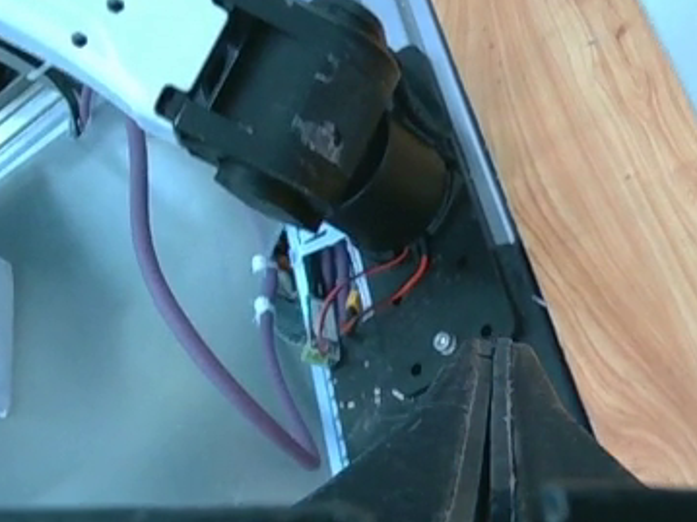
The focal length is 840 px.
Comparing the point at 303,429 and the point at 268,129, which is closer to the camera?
the point at 268,129

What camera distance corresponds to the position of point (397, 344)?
41.3 cm

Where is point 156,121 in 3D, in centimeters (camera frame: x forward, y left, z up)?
(32.7, 7.0, 5.2)

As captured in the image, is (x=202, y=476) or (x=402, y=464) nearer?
(x=402, y=464)

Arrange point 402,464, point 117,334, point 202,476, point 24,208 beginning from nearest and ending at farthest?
point 402,464
point 202,476
point 117,334
point 24,208

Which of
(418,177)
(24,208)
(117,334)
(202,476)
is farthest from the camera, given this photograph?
(24,208)

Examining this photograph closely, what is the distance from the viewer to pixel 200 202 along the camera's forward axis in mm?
558

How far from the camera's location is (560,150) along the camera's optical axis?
0.40 m

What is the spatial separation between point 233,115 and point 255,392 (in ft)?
0.62

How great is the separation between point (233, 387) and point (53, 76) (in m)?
0.47

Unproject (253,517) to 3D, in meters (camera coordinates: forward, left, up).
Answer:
(0.035, 0.004, -0.011)

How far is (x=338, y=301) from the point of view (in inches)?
17.70

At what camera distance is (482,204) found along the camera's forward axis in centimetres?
41.7

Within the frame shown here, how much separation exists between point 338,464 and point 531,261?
137mm

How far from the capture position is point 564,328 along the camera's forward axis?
1.200 ft

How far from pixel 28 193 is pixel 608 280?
0.50 m

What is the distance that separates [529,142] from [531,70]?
4.3cm

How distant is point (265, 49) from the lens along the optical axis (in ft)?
1.08

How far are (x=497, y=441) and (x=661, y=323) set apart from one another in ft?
0.88

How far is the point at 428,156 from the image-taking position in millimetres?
406

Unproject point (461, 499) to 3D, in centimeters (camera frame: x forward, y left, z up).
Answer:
(8.0, -1.1, -2.3)

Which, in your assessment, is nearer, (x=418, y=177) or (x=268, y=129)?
(x=268, y=129)

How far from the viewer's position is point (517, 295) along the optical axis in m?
0.39
